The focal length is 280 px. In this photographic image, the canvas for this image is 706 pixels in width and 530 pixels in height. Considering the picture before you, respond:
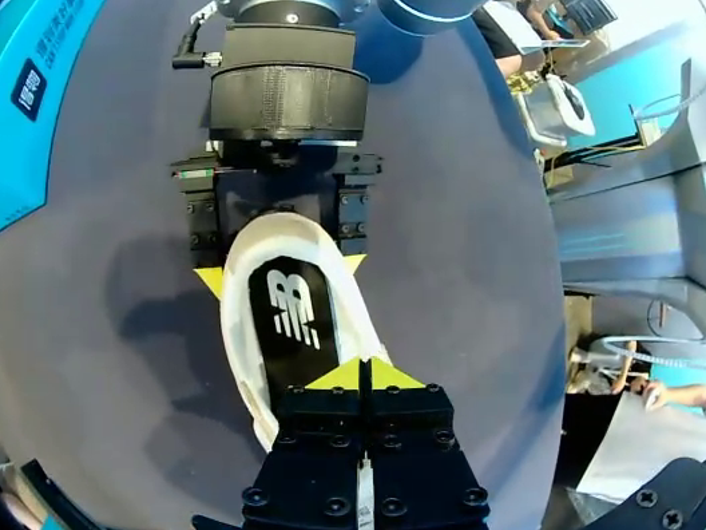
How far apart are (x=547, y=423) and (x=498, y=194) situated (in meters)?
0.405

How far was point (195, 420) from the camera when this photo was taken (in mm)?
199

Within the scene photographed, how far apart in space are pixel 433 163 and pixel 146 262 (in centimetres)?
30.1

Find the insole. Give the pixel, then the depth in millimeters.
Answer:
[293, 324], 196 millimeters

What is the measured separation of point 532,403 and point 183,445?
0.459 meters

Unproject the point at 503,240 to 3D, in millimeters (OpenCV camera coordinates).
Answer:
(186, -29, 316)

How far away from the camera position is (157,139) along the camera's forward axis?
197 mm

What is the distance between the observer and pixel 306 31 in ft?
0.334

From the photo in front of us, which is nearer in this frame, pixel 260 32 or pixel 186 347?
pixel 260 32

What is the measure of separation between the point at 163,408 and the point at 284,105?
261 millimetres

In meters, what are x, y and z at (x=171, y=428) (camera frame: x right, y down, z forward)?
(-0.169, 0.154, 0.190)

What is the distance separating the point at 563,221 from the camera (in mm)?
575

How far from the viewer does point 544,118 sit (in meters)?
1.084

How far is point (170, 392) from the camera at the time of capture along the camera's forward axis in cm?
19.4

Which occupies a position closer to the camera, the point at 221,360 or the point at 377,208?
the point at 221,360

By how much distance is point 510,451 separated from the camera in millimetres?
319

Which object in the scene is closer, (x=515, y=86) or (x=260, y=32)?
(x=260, y=32)

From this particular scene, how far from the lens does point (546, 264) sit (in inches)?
13.58
